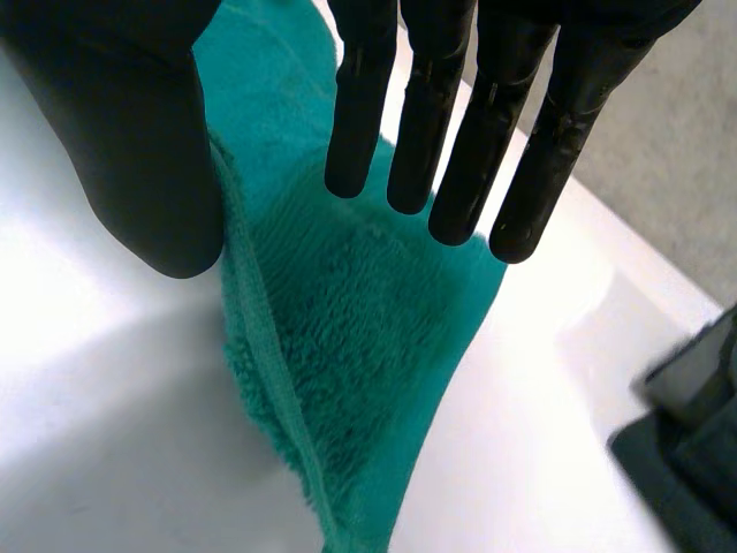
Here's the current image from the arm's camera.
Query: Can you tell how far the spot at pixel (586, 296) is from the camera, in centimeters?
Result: The z-distance from the camera to the spot at pixel (586, 296) is 34.9cm.
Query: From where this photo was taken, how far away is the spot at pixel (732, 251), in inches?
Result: The spot at pixel (732, 251) has a depth from the camera of 20.3in.
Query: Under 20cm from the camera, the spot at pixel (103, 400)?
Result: Yes.
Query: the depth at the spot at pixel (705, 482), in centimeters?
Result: The spot at pixel (705, 482) appears at a camera distance of 20.9cm.
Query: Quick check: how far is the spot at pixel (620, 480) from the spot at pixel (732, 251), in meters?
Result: The straight-line distance between the spot at pixel (620, 480) and the spot at pixel (732, 251) is 0.434m.
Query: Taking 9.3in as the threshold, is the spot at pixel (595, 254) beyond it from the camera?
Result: Yes.
